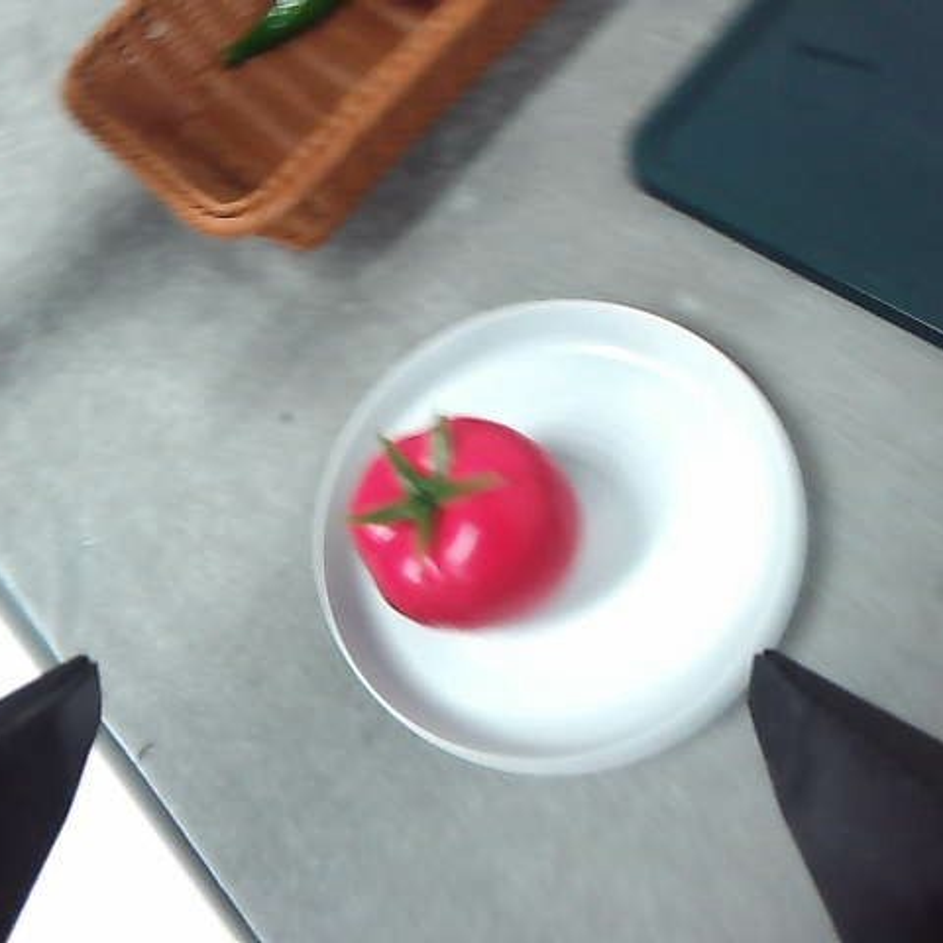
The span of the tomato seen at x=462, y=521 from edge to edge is 7.8 cm.
